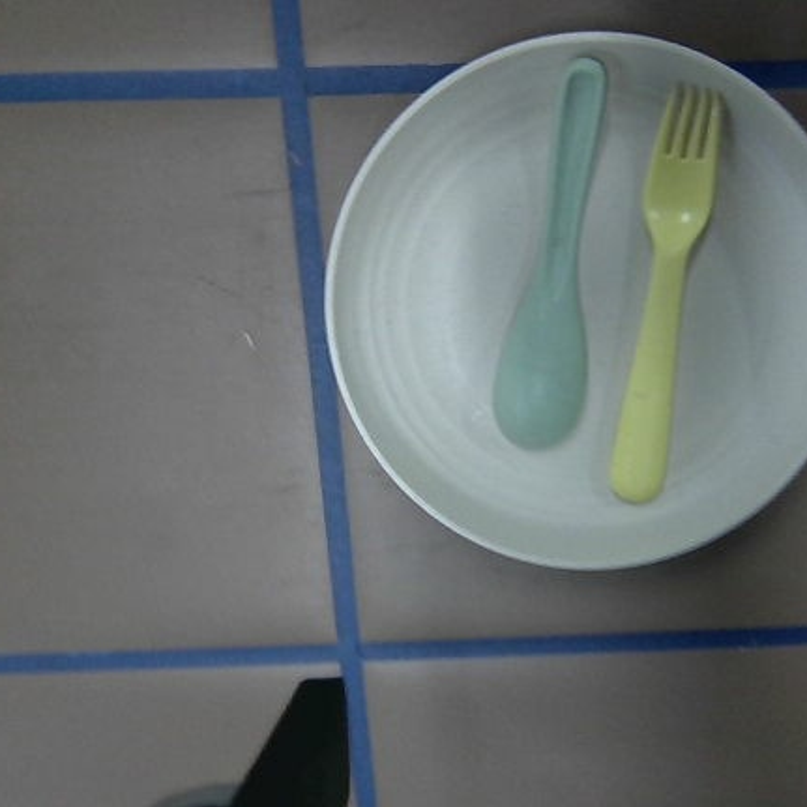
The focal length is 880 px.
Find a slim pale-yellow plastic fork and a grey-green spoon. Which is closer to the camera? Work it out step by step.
Slim pale-yellow plastic fork: pixel (680, 182), depth ≈ 32.6 cm
Grey-green spoon: pixel (540, 388), depth ≈ 36.4 cm
Comparison: 32.6 < 36.4
Answer: slim pale-yellow plastic fork
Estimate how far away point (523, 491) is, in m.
0.380
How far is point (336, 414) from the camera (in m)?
0.365
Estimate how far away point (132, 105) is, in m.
0.322
